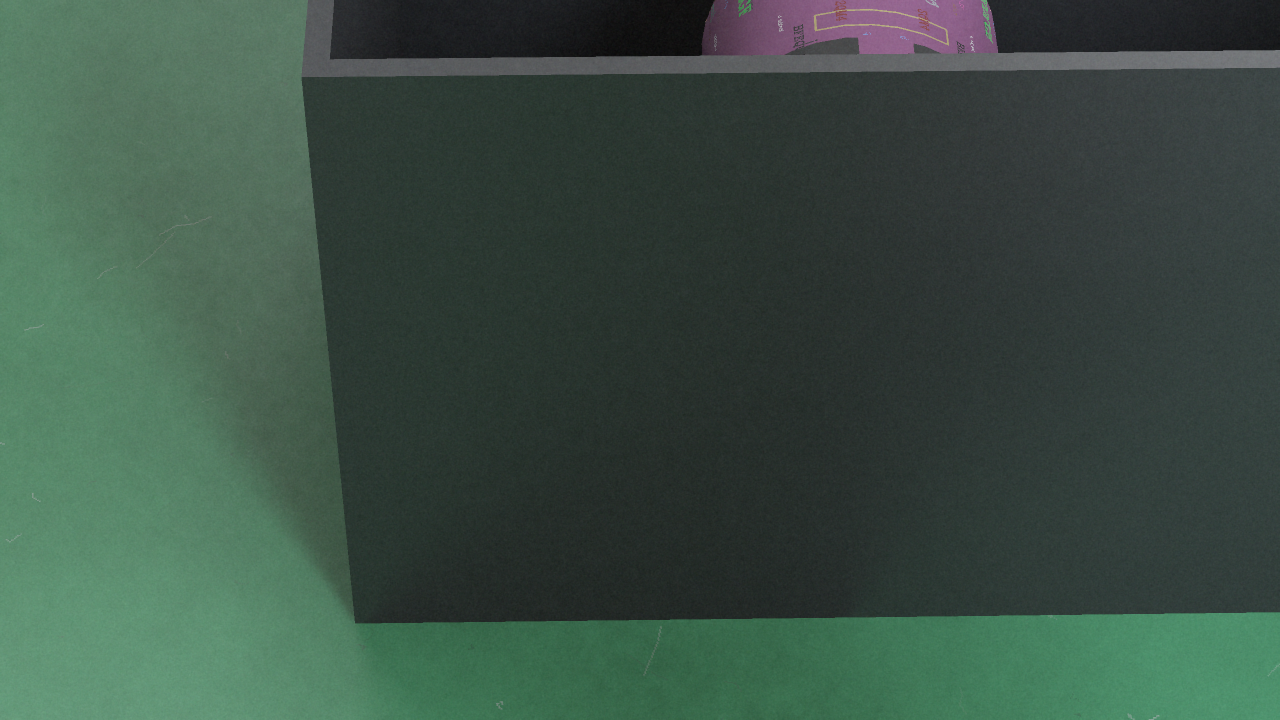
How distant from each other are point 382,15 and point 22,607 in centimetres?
17.1

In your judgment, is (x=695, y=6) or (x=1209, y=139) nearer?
(x=1209, y=139)

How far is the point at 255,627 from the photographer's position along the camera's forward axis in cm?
74.4

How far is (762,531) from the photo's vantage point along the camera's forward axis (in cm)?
72.4

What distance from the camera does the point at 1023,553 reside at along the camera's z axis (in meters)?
0.731

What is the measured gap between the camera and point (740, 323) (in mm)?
675

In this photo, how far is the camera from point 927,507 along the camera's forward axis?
0.719 metres

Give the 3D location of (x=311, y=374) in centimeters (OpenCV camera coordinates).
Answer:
(-8.3, 0.4, 80.2)

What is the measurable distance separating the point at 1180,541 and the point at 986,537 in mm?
45

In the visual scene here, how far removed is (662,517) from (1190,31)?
0.247 metres

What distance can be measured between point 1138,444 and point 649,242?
12.7 cm

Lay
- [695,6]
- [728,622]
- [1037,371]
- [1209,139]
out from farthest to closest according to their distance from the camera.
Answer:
[695,6], [728,622], [1037,371], [1209,139]

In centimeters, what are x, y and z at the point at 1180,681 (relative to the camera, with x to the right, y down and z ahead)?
(12.6, 7.5, 73.4)

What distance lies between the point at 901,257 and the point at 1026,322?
0.034m

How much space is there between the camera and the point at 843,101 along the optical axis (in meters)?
0.630

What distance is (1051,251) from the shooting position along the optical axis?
2.169 ft

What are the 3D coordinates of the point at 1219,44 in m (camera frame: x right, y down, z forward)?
(0.161, -0.088, 0.876)

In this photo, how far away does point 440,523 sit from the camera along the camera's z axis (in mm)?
720

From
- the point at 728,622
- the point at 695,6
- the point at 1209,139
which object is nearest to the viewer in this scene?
the point at 1209,139

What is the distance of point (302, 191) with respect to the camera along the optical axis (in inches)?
33.41

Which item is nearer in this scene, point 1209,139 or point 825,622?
point 1209,139

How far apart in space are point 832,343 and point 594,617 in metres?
0.106
